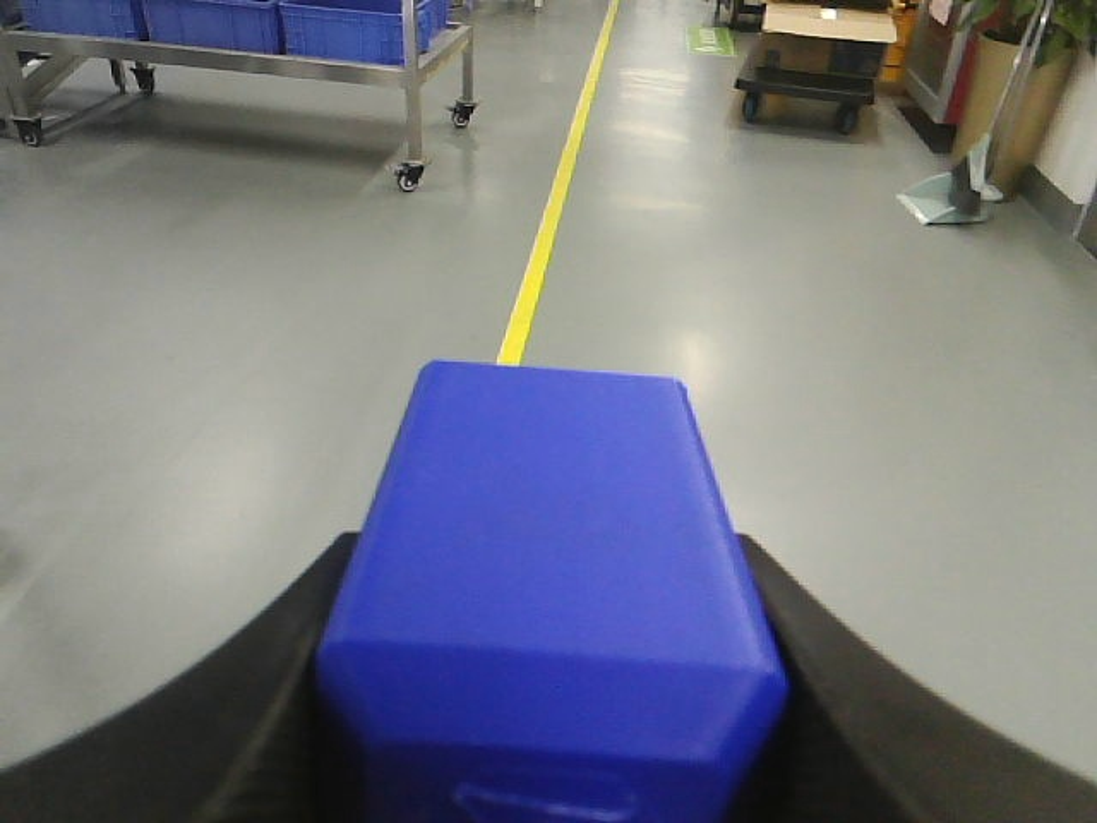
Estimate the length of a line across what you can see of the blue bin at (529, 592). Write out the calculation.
Real size: about 4.7 cm
Edge pixels: (338, 592), (756, 592)
Size in the image = 756 - 338 = 418 px
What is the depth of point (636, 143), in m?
3.408
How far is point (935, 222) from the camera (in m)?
2.873
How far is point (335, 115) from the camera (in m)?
3.489
